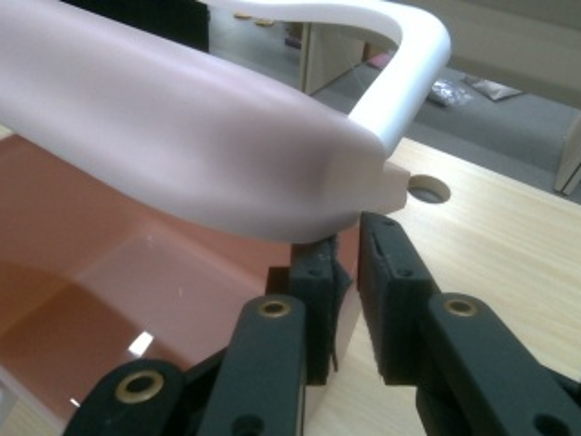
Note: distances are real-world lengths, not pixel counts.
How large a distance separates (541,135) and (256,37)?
1.52 meters

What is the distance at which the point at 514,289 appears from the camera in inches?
12.95

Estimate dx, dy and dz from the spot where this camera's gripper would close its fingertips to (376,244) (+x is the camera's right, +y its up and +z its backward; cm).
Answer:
(0.6, 0.3, 2.3)

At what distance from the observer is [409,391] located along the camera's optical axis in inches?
10.25

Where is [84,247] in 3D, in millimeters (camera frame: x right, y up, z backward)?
(-158, -23, -307)

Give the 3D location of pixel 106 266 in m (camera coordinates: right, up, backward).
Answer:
(-0.147, -0.039, -0.320)

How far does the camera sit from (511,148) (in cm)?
156.6

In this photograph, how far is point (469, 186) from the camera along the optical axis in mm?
432

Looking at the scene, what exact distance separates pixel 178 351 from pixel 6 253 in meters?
0.13

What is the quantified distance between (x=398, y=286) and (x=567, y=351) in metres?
0.30

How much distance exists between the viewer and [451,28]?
132.6 cm

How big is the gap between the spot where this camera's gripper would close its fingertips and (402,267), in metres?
0.04

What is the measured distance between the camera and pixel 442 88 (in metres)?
1.85

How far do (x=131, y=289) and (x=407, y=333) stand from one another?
0.899 feet

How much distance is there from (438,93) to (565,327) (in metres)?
1.72

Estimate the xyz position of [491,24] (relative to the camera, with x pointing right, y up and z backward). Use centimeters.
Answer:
(64.9, 62.4, -124.1)

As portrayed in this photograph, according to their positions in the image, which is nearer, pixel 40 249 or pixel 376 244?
pixel 376 244

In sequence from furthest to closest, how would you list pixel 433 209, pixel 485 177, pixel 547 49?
1. pixel 547 49
2. pixel 485 177
3. pixel 433 209

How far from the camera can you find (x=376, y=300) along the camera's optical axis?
8.0cm

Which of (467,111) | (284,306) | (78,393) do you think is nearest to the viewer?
(284,306)

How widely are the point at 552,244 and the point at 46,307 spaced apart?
1.447ft

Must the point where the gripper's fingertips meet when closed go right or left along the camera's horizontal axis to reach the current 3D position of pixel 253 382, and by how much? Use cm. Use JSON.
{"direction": "left", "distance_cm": 1.8}

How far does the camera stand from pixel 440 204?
0.41 metres

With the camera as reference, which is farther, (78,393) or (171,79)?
(78,393)

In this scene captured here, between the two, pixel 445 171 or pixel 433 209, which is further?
pixel 445 171

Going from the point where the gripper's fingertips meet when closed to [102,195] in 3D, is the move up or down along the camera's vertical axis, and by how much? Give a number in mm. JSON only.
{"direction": "up", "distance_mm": 26}

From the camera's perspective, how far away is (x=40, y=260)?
27.8cm
